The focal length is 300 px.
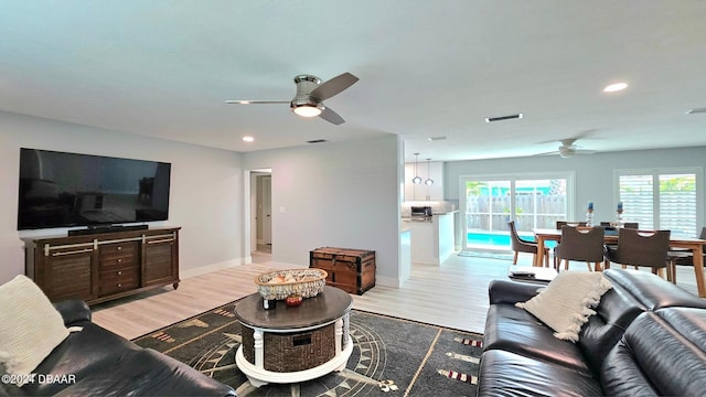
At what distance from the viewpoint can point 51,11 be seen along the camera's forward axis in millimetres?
1566

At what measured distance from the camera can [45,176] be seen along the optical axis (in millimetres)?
3545

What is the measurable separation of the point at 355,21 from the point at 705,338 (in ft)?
7.03

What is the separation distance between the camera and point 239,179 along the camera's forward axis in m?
6.27

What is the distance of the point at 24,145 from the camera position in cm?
345

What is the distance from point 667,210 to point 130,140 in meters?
10.0

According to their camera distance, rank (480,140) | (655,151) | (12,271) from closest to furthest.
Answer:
(12,271)
(480,140)
(655,151)

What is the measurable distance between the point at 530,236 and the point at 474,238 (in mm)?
1282

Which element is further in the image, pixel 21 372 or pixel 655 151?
pixel 655 151

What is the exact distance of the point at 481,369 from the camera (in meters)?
1.65

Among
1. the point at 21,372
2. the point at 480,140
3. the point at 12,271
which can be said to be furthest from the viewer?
the point at 480,140

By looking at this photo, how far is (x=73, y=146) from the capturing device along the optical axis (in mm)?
3854

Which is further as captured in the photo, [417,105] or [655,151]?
[655,151]

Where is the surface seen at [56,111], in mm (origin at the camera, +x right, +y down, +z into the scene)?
(-3314, -969, 3328)

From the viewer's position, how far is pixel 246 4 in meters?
1.52

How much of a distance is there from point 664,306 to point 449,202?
653 centimetres

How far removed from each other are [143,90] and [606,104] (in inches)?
181

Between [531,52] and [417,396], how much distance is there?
2474 mm

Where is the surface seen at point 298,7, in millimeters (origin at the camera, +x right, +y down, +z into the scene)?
(-283, -992, 1542)

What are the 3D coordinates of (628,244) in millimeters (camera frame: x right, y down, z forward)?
(3647, 607, 3941)

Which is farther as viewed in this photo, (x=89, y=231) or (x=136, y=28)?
(x=89, y=231)

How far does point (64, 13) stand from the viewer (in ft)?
5.20

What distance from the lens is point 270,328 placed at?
2074 millimetres
